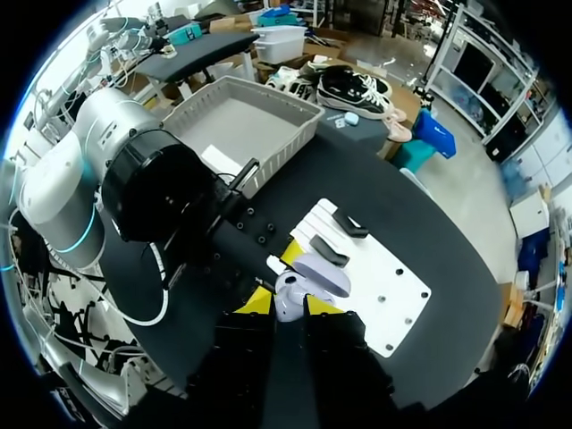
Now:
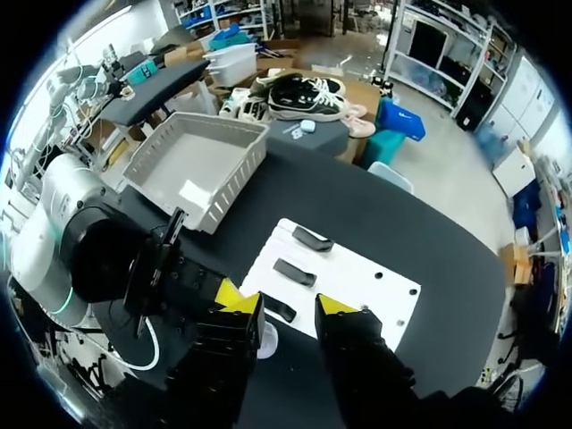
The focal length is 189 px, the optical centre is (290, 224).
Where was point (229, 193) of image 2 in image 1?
[275, 163]
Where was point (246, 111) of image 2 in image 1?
[291, 90]
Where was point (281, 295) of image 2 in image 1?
hidden
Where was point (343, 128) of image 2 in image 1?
[383, 128]
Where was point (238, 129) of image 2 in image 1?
[291, 105]
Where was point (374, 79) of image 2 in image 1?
[417, 88]
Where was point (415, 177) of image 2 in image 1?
[436, 191]
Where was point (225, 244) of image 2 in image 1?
[262, 211]
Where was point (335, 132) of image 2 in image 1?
[376, 131]
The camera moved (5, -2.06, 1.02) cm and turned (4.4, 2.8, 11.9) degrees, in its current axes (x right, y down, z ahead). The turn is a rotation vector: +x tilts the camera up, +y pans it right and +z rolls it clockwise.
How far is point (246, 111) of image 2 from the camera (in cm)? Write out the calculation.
Match in image 1: (291, 90)
Lens distortion: too large to triangulate
Depth ≈ 68.9 cm
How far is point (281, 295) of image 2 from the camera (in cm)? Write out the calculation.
Match in image 1: hidden, so can't triangulate
Depth ≈ 29.3 cm
